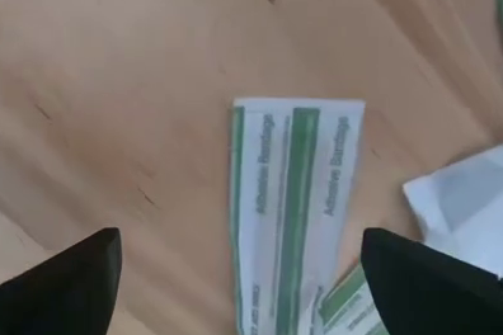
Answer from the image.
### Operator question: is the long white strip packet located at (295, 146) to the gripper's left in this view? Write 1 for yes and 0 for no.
0

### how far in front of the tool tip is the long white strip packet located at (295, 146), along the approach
0.008 m

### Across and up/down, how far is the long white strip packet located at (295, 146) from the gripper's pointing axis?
right by 0.012 m, then up by 0.026 m

